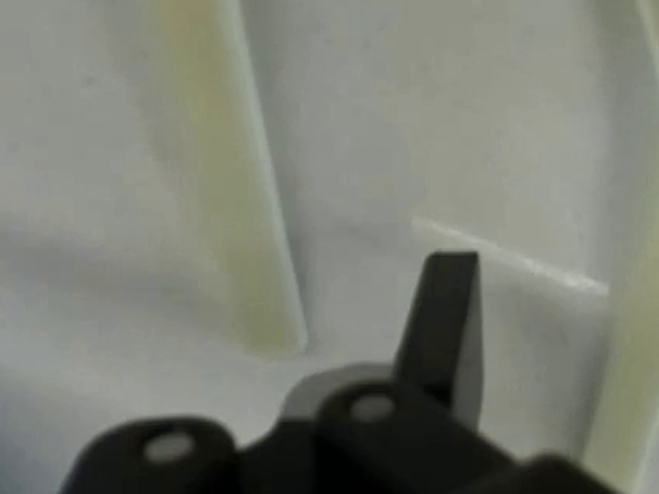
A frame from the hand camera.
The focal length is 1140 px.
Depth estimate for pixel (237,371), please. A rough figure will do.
about 20 centimetres
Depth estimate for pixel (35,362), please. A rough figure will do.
about 21 centimetres
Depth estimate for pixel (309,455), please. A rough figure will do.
about 12 centimetres
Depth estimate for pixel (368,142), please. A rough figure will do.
about 18 centimetres
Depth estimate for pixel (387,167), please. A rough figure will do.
about 18 centimetres
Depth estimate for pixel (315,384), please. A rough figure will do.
about 20 centimetres
